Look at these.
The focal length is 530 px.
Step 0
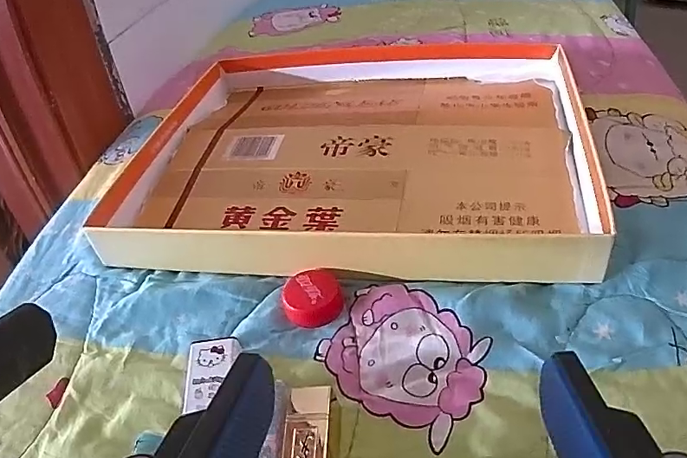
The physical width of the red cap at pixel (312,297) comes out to 3.2 centimeters.
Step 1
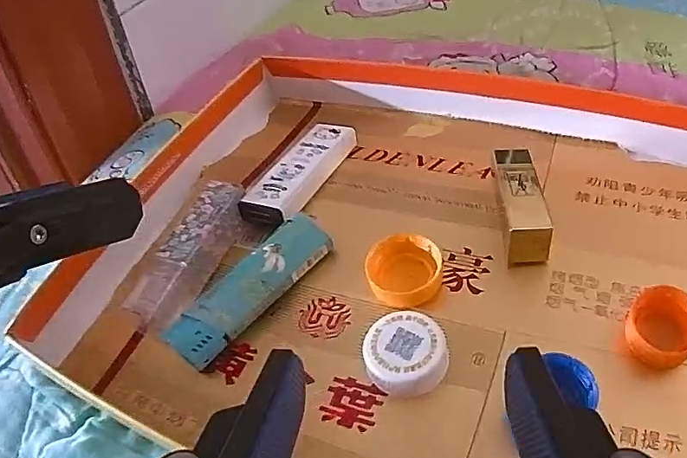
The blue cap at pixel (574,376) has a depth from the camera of 16.9 centimeters.
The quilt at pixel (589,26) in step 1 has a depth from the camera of 39.8 centimeters.
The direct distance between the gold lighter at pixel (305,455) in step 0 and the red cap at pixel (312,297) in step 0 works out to 8.7 centimeters.
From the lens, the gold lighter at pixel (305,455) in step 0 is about 18.6 centimeters away.
